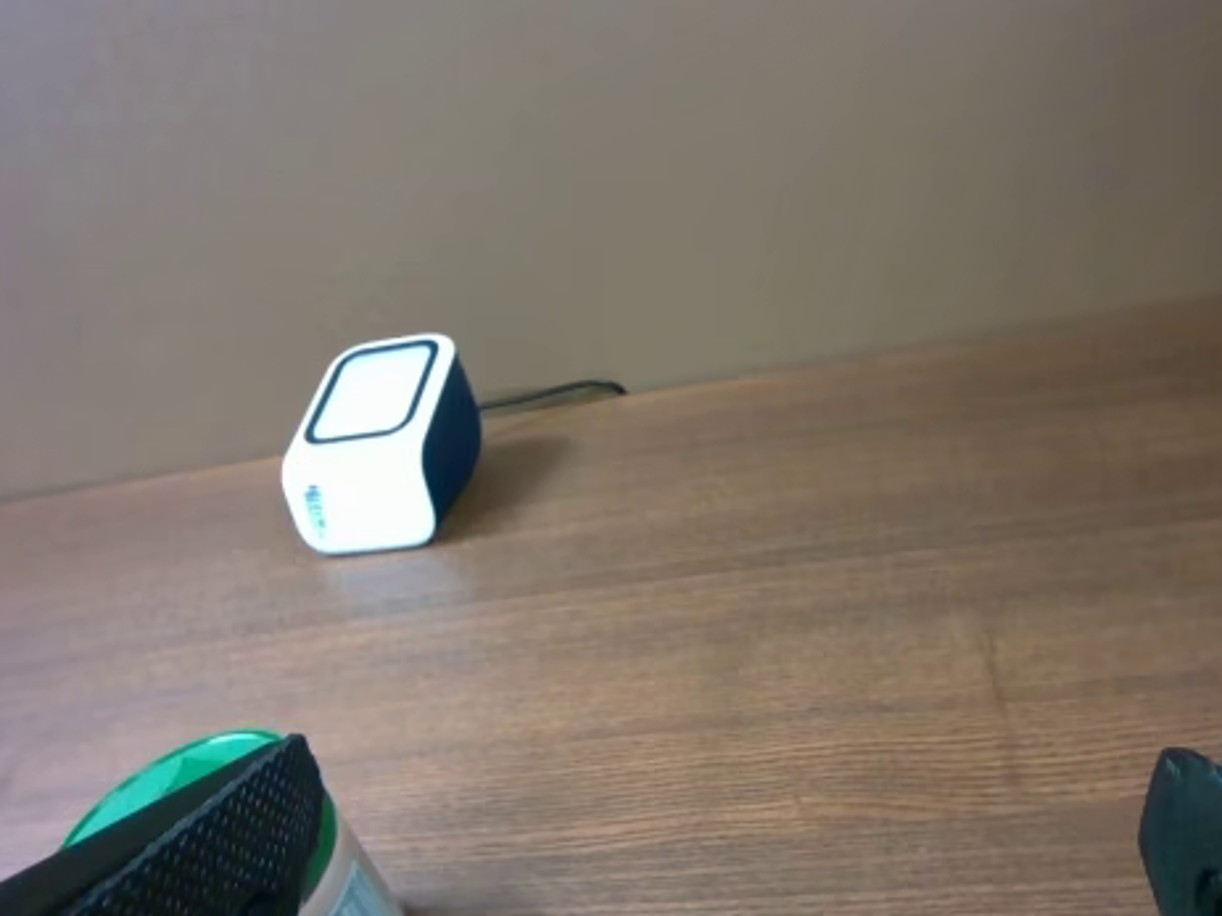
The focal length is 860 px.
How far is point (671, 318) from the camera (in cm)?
60.3
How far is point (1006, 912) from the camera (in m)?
0.246
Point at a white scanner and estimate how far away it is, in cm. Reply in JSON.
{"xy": [384, 442], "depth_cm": 48.3}
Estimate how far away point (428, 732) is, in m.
0.360
